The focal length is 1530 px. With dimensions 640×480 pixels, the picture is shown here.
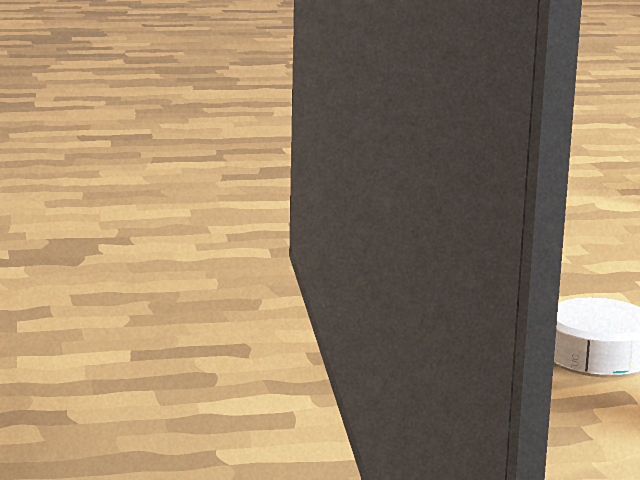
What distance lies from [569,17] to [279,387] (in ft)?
2.50

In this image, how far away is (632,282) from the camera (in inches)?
52.95

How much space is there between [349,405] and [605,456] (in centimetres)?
35.5

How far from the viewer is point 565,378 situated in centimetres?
113.9

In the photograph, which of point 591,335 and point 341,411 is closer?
point 341,411

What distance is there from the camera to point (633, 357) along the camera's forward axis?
44.77 inches

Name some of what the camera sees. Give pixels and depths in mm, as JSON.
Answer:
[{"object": "can", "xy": [598, 337], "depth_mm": 1130}]

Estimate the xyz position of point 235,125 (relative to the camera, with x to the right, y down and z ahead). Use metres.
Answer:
(-0.102, -0.139, 1.849)

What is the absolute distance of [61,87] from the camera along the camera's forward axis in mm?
2023

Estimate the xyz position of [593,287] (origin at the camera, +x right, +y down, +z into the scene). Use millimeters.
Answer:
(238, 41, 1330)

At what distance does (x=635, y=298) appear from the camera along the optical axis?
130.6 centimetres

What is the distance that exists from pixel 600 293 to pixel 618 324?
0.551 feet

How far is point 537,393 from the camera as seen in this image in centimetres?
40.3

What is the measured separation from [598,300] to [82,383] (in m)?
0.41

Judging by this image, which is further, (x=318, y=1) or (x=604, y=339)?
(x=604, y=339)

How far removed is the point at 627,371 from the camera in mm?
1139

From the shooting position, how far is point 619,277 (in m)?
1.36

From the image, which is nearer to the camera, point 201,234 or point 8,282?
point 8,282
